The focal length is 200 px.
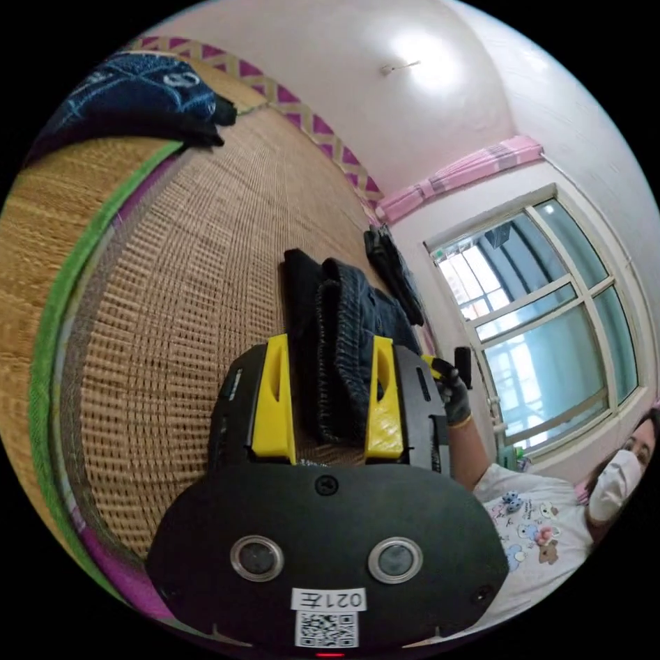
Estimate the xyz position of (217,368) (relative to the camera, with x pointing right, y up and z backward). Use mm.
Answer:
(-97, -32, -151)

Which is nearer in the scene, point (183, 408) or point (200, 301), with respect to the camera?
point (183, 408)

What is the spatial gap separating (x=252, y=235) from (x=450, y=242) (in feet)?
6.966

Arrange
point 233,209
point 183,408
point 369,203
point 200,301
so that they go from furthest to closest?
point 369,203, point 233,209, point 200,301, point 183,408

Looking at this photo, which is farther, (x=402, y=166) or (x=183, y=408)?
(x=402, y=166)

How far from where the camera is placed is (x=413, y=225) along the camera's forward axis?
1.839 m

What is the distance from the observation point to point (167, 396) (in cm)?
10.9

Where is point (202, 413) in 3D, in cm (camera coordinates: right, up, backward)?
(-9.8, -6.3, -12.5)

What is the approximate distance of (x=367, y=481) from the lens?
0.046 m

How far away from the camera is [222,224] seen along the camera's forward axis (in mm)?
208

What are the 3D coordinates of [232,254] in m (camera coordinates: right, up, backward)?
(-0.116, 0.090, -0.209)

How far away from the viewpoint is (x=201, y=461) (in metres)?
0.106

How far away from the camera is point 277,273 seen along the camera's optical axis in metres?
0.263

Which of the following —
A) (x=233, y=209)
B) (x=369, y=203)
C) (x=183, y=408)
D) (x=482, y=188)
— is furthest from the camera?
(x=369, y=203)

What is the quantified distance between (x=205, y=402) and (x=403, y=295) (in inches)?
30.35

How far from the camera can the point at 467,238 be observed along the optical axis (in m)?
1.688

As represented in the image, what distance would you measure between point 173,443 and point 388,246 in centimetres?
76.2

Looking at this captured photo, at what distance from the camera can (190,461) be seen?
0.100m

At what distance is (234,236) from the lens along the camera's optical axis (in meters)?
0.220

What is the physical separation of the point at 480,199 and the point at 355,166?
136.9 centimetres

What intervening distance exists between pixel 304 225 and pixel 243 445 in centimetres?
42.3

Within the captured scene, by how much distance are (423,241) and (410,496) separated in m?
2.156

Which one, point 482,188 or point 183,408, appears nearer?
point 183,408
